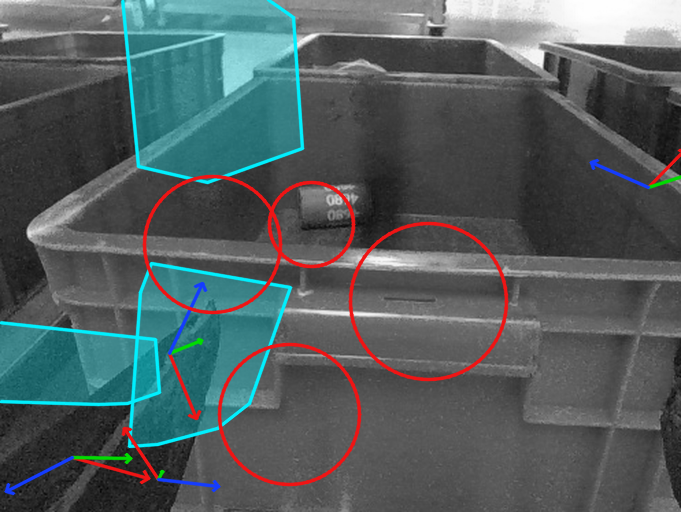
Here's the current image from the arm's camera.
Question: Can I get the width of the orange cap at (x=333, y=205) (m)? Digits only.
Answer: 0.044

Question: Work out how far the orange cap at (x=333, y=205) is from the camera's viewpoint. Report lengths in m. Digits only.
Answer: 0.597

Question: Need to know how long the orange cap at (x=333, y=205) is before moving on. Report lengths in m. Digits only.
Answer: 0.083

